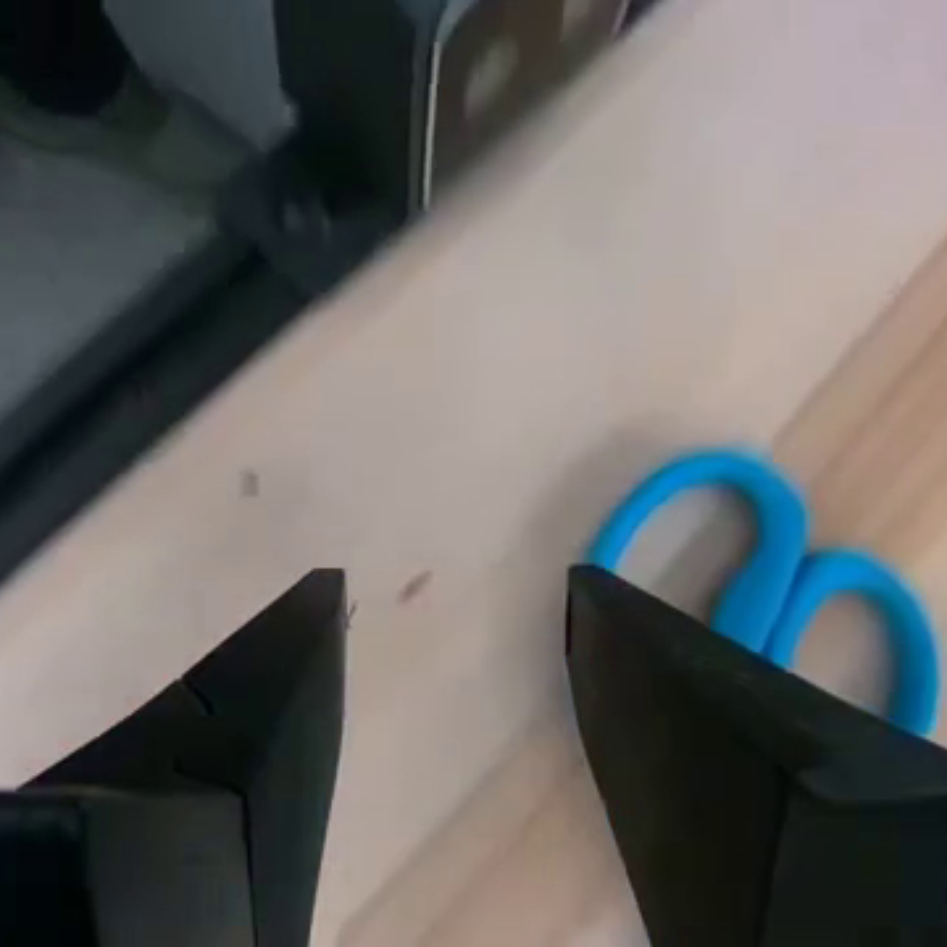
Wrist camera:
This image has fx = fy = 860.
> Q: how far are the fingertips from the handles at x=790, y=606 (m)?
0.052
